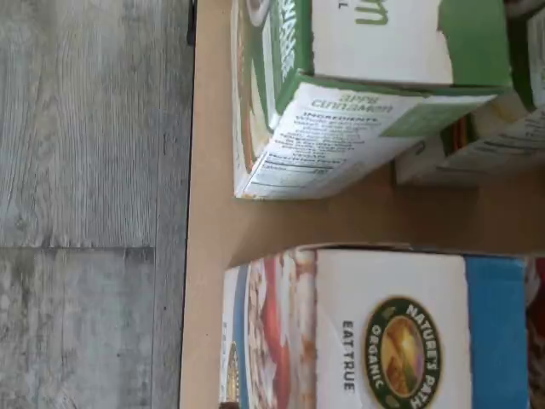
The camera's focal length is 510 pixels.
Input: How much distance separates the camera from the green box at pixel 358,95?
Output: From the viewpoint of this photo, the green box at pixel 358,95 is 0.150 metres away.
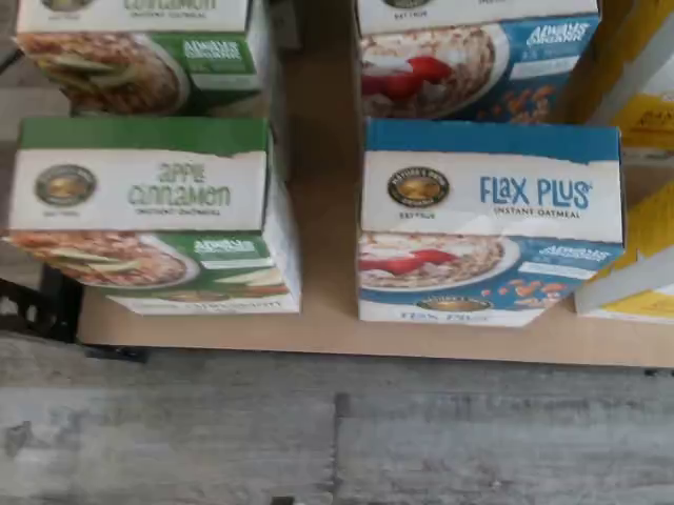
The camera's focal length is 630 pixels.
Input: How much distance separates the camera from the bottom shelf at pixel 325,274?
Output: From the viewpoint of this photo, the bottom shelf at pixel 325,274 is 0.504 metres away.
